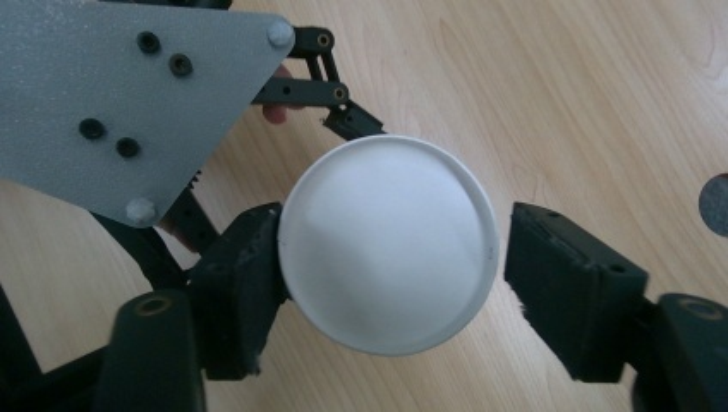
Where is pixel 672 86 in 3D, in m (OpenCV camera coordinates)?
(0.234, -0.090, 0.280)

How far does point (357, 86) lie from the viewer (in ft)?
0.926

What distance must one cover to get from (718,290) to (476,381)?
0.192m

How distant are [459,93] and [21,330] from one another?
395 mm

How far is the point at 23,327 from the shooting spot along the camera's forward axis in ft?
0.912

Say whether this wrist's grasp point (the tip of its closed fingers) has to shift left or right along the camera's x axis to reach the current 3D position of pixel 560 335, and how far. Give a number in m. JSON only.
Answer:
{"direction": "right", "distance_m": 0.032}

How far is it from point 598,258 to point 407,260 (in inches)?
1.59

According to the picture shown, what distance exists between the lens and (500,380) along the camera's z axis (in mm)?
273

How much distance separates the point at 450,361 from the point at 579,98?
22.0cm

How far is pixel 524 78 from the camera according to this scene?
282 millimetres

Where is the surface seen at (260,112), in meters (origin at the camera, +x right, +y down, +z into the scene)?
(-0.078, -0.070, 0.281)

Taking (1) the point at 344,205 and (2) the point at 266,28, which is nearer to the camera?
(1) the point at 344,205

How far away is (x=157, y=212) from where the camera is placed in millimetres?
125

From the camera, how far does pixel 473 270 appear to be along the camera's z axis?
0.306 feet

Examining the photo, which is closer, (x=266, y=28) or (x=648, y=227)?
(x=266, y=28)

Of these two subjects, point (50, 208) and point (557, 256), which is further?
point (50, 208)

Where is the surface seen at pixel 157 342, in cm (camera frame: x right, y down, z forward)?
(-3.1, 2.0, 5.5)

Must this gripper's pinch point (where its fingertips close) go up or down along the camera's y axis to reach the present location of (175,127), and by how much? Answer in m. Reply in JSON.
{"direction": "up", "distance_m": 0.031}

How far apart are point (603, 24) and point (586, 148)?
9.6 centimetres

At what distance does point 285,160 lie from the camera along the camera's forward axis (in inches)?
11.04

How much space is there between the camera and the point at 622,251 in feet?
0.907

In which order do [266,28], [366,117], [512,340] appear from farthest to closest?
[512,340] > [366,117] > [266,28]

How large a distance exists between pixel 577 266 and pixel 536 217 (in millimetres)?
21

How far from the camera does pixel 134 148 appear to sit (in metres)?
0.114

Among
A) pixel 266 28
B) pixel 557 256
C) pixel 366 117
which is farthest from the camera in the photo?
pixel 366 117

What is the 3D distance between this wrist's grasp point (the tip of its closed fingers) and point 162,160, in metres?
0.077

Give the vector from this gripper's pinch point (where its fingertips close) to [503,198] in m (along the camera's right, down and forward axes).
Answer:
(0.096, -0.012, 0.166)
